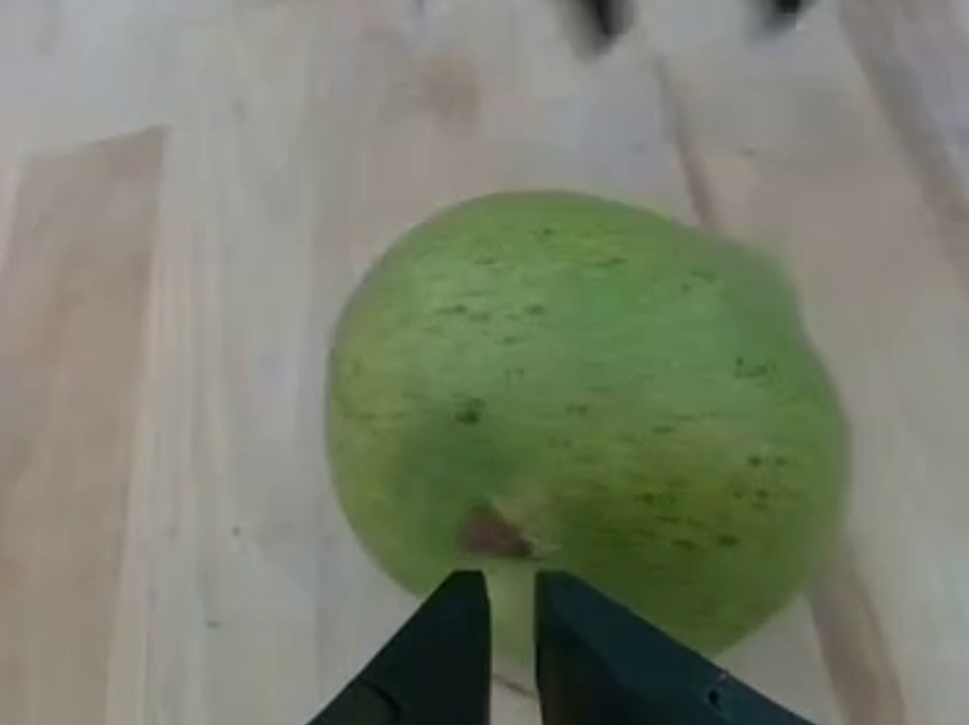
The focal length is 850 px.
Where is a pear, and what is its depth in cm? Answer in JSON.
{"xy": [585, 417], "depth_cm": 10.8}
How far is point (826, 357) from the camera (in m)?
0.176
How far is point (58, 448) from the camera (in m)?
0.209
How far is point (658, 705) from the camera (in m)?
0.069
